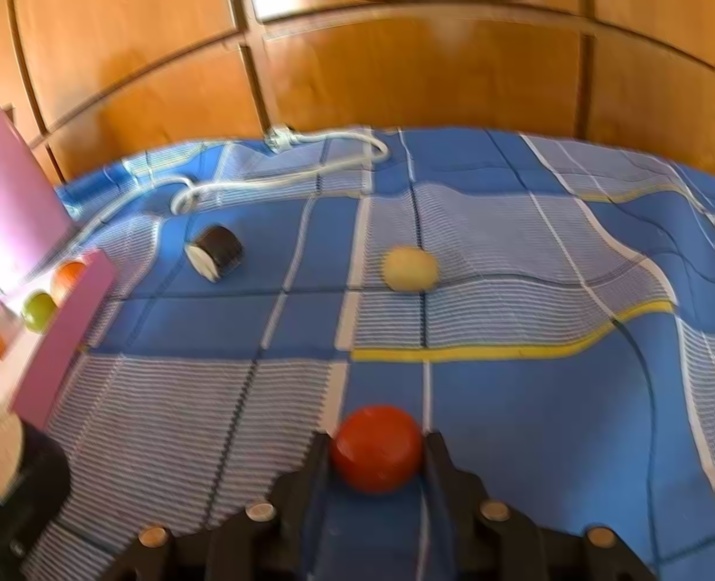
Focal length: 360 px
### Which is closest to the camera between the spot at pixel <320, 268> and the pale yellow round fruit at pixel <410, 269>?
Looking at the spot at pixel <320, 268> and the pale yellow round fruit at pixel <410, 269>, the camera sits closer to the pale yellow round fruit at pixel <410, 269>.

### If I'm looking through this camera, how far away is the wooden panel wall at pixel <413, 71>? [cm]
The range from the camera to the wooden panel wall at pixel <413, 71> is 35.3 cm.

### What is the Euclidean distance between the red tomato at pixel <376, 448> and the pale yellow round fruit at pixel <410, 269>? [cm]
The distance separating the red tomato at pixel <376, 448> and the pale yellow round fruit at pixel <410, 269> is roughly 10.0 cm.

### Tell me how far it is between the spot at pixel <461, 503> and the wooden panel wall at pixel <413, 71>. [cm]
Taking depth into account, the spot at pixel <461, 503> and the wooden panel wall at pixel <413, 71> are 41.3 cm apart.

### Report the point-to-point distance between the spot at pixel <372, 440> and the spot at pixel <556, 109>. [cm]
The direct distance between the spot at pixel <372, 440> and the spot at pixel <556, 109> works out to 43.9 cm.

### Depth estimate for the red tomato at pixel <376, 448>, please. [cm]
The distance between the lens and the red tomato at pixel <376, 448> is 9.9 cm.

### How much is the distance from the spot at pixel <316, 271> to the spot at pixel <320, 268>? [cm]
A string stretched from the spot at pixel <316, 271> to the spot at pixel <320, 268> would measure 0.3 cm.

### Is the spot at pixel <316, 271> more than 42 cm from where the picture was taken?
No.

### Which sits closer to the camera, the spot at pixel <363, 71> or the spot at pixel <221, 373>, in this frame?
Between the spot at pixel <363, 71> and the spot at pixel <221, 373>, the one more in the foreground is the spot at pixel <221, 373>.

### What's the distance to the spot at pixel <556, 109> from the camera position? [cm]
The range from the camera to the spot at pixel <556, 109> is 35.3 cm.

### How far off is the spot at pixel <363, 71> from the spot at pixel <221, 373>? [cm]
The 3D distance between the spot at pixel <221, 373> and the spot at pixel <363, 71> comes to 35.8 cm.

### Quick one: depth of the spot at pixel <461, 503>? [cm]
In this image, the depth of the spot at pixel <461, 503> is roughly 7.4 cm.

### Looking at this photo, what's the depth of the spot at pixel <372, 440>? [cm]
The distance between the lens and the spot at pixel <372, 440> is 10.1 cm.

